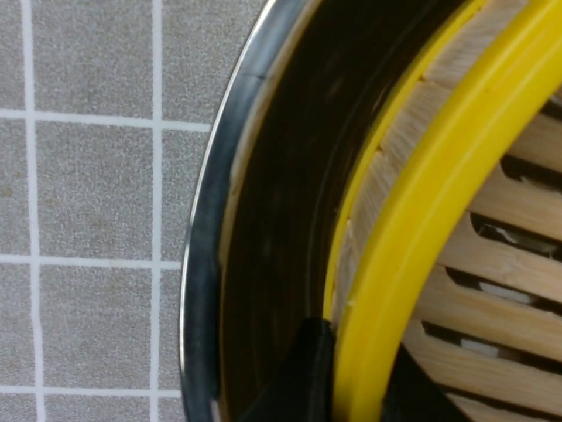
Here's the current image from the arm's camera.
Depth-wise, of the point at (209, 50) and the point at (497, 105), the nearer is the point at (497, 105).
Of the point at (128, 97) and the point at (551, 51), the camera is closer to the point at (551, 51).
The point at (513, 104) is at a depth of 6.8 centimetres.
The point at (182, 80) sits 17.9 centimetres from the camera.
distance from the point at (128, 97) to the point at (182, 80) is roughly 1.9 centimetres
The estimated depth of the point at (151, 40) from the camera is 17.6 centimetres.
